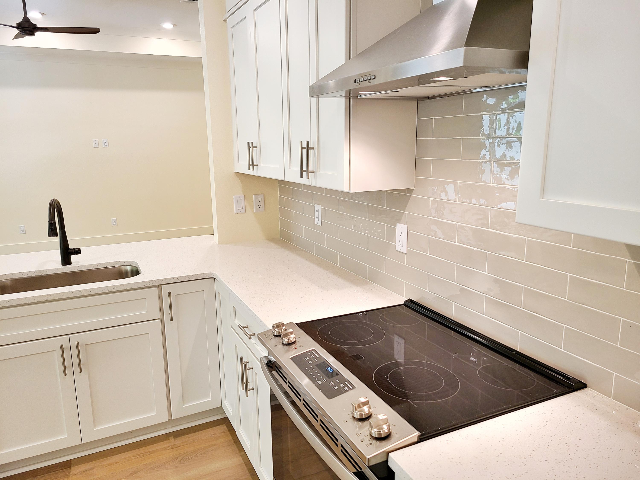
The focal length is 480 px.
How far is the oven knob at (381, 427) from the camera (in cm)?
109.5
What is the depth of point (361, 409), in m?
1.153
